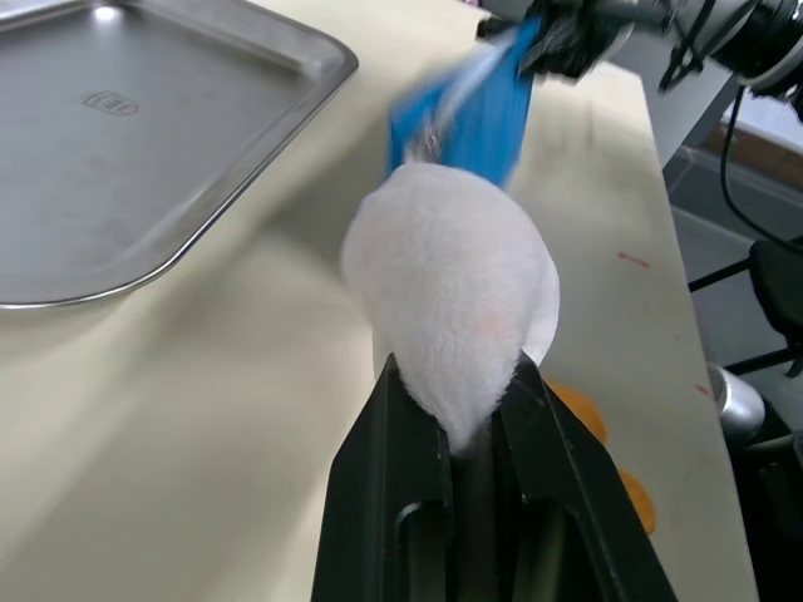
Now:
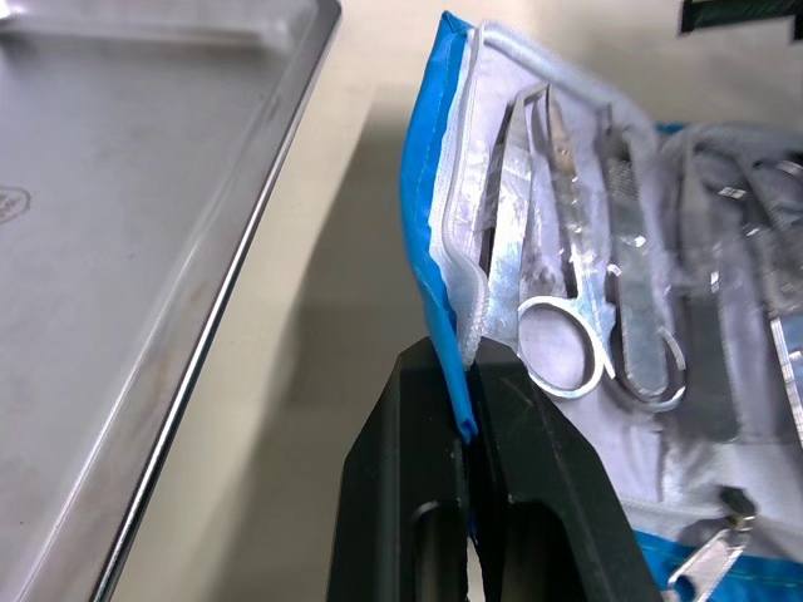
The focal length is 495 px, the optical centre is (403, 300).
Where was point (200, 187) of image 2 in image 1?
[243, 134]
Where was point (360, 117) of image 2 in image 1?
[350, 131]
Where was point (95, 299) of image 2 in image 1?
[171, 167]
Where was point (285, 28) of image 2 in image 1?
[319, 65]
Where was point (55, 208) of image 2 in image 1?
[151, 118]
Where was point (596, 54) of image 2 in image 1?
hidden
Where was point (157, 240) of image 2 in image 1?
[212, 151]
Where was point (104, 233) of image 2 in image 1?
[180, 139]
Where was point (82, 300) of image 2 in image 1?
[162, 166]
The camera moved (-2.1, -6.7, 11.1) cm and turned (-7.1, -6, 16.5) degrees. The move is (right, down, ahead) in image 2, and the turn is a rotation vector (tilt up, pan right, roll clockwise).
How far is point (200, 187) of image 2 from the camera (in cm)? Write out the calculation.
In image 1: (243, 134)
Lens distortion: small
Corrected for the turn = (243, 134) rotated by (7.1, 6, -16.5) degrees = (243, 117)
Shift in y = 117 − 187 = -70 px
Pixels from centre = 117 − 300 = -183 px
Depth = (focal length × move down − pixels from centre × move ahead) ÷ shift = (495 × (-6.7) − (-183) × 11.1) ÷ (-70) = (-3316.5 − (-2031.3)) ÷ (-70) = -1285.2 ÷ (-70) = 18.4 cm
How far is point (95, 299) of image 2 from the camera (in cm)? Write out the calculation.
In image 1: (171, 167)
Lens distortion: small
Corrected for the turn = (171, 167) rotated by (7.1, 6, -16.5) degrees = (189, 172)
Shift in y = 172 − 299 = -127 px
Pixels from centre = 172 − 300 = -128 px
Depth = (focal length × move down − pixels from centre × move ahead) ÷ shift = (495 × (-6.7) − (-128) × 11.1) ÷ (-127) = (-3316.5 − (-1420.8)) ÷ (-127) = -1895.7 ÷ (-127) = 14.9 cm
